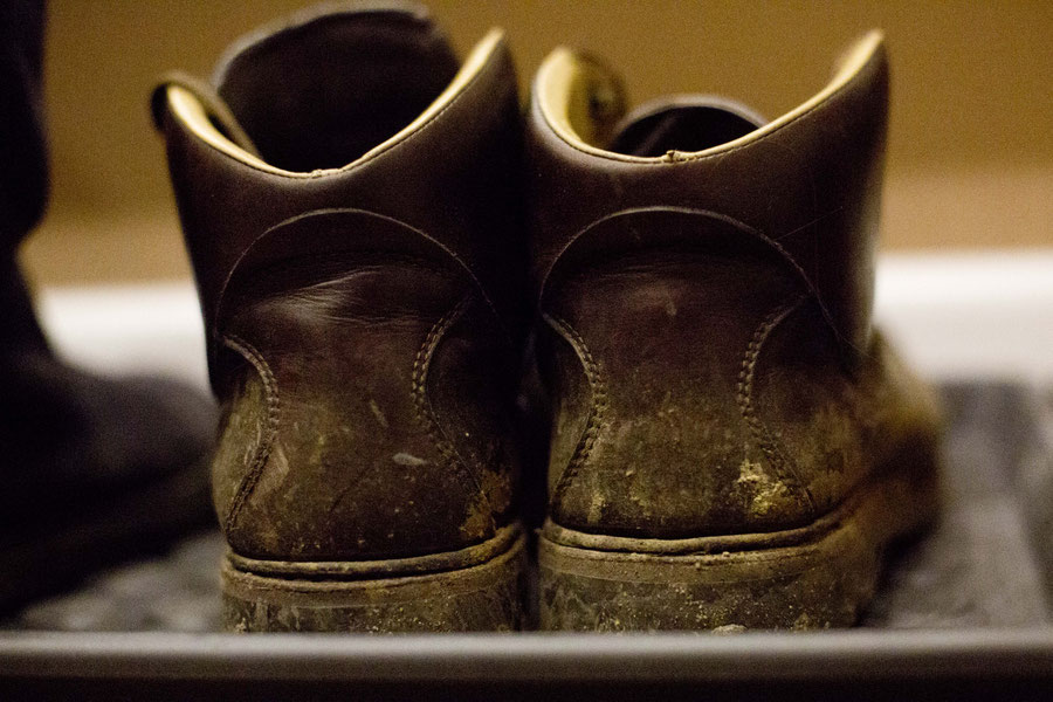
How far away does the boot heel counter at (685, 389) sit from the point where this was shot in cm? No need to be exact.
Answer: 36 cm
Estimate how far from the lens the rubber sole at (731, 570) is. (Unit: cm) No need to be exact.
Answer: 35 cm
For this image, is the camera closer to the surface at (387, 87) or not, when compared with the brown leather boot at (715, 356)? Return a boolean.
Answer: false
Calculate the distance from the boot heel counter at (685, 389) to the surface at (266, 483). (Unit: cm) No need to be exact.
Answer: 12 cm
